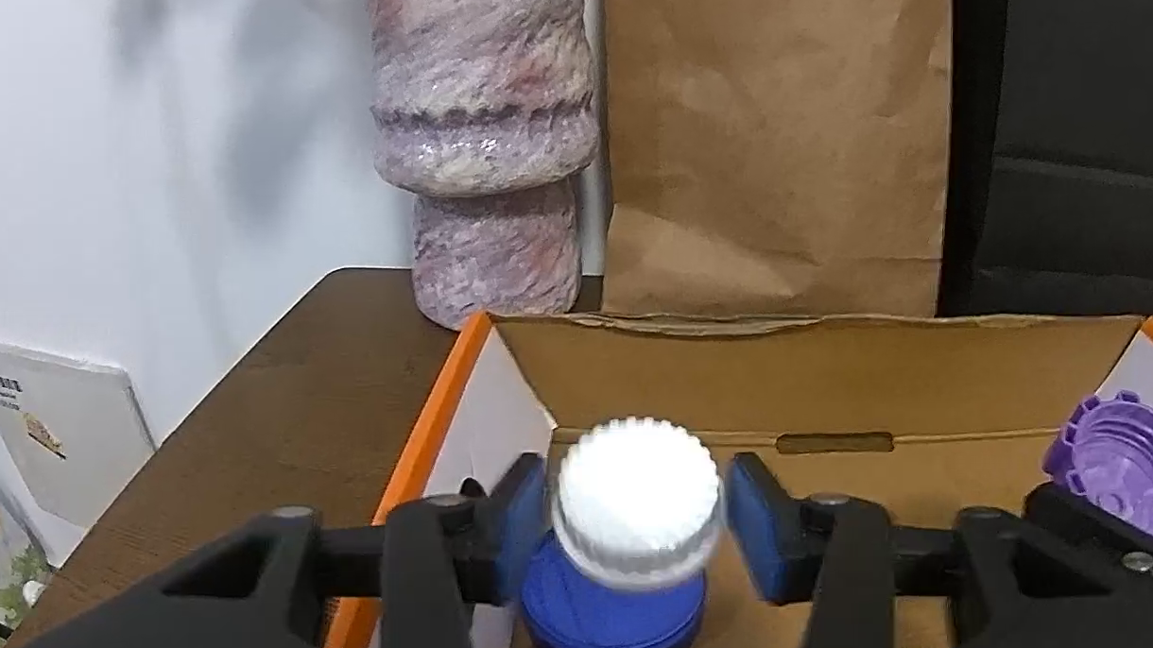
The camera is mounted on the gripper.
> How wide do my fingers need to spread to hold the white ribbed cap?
Approx. 3.3 centimetres
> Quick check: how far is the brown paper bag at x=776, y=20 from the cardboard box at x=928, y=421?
Approx. 22.7 centimetres
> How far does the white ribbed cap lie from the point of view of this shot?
Approx. 14.0 centimetres
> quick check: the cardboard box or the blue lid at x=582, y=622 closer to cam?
The blue lid
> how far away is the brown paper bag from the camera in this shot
Approx. 36.4 centimetres
